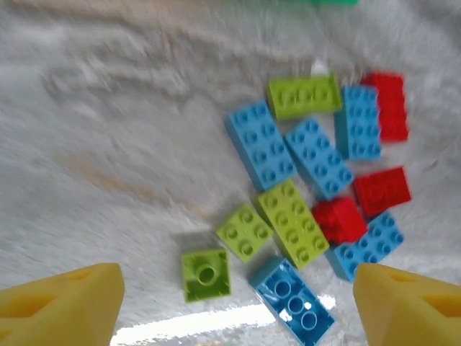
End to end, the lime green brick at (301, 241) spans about 6.4 centimeters.
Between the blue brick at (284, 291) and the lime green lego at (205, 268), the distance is 6.2 centimeters.
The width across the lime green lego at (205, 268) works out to 3.1 centimeters.
